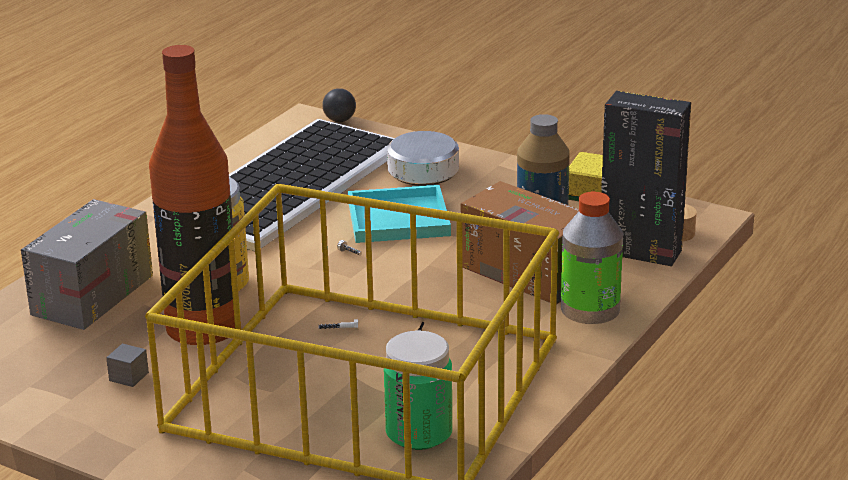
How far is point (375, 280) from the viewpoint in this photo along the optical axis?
1.829 metres

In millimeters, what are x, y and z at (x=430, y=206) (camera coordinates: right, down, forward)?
(7, -38, 1970)

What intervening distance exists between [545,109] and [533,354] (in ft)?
8.009

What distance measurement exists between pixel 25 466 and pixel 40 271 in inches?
9.49

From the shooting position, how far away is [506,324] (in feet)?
5.652

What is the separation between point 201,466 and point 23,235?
214.6 cm

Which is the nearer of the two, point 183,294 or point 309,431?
point 309,431

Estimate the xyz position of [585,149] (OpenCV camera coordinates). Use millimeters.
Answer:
(366, -205, 3897)

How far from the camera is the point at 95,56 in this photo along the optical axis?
443.0 centimetres

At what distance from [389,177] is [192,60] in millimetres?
479

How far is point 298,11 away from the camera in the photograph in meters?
4.687

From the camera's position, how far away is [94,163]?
12.715ft

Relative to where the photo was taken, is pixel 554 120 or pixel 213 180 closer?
pixel 213 180

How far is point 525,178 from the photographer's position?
1.893 m

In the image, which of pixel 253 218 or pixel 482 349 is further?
pixel 253 218

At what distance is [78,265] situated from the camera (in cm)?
171.7

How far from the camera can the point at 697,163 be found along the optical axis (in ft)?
12.547
